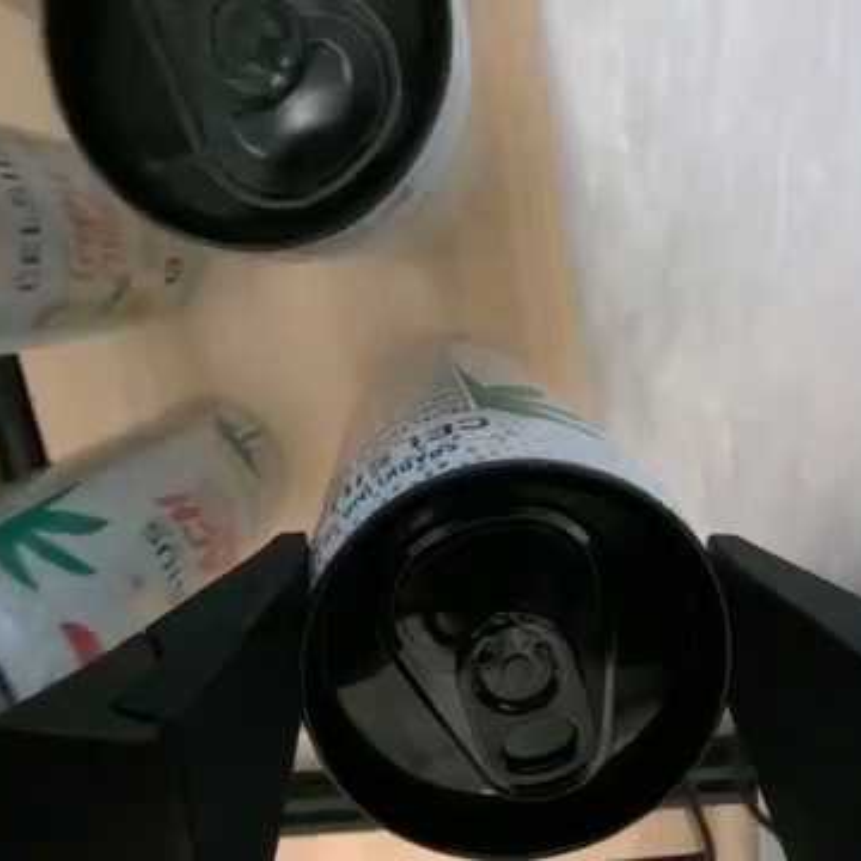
How much do the fingers need to go left or right to get in line with the can at (510, 627)? (in meters) Reply in plain English.
The left-right offset of the can at (510, 627) with respect to the end effector is 0.002m to the left.
